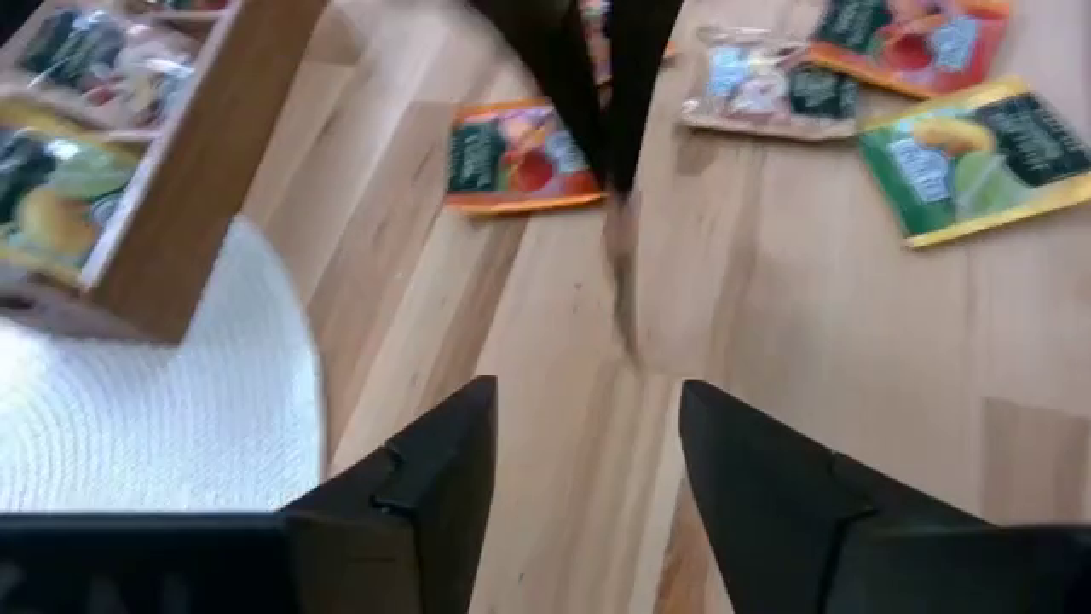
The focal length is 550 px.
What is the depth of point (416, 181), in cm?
26.9
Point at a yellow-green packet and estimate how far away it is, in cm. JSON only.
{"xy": [979, 159], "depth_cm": 22.1}
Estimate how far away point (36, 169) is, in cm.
22.8
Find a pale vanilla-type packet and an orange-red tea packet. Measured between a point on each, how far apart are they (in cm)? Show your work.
Pale vanilla-type packet: at (767, 94), depth: about 25.1 cm
Orange-red tea packet: at (517, 171), depth: about 25.7 cm
Difference in the image plane: about 12.0 cm
Depth difference = 25.7 - 25.1 = 0.6 cm
Total distance = sqrt(difference in the image plane^2 + depth difference^2) = sqrt(12.0^2 + 0.6^2) = 12.0 cm
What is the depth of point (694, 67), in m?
0.270
